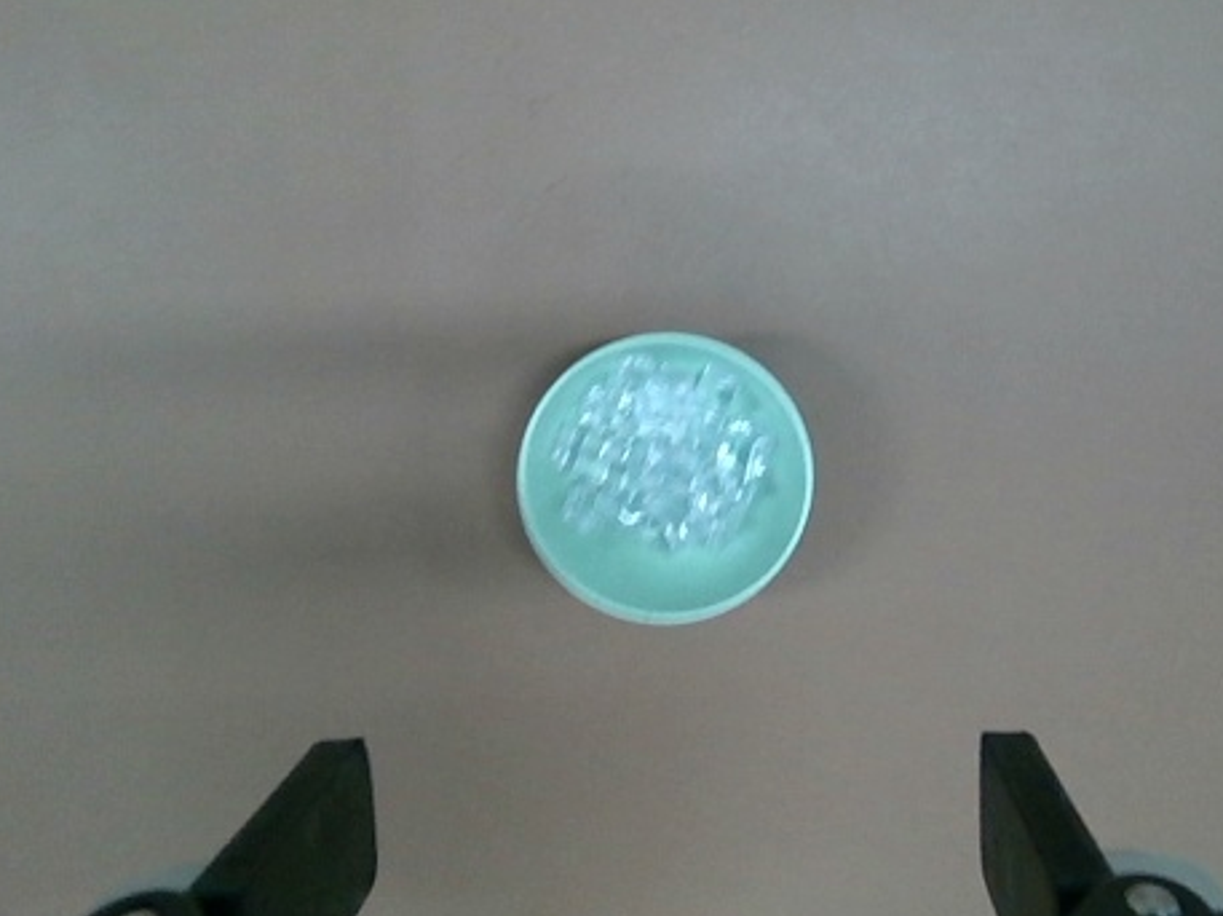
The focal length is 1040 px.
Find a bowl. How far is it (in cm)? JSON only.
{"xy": [566, 534], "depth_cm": 49.3}
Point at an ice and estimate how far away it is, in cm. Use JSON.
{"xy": [662, 453], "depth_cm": 49.9}
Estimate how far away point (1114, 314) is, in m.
0.524
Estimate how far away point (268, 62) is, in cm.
49.1
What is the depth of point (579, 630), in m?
0.538
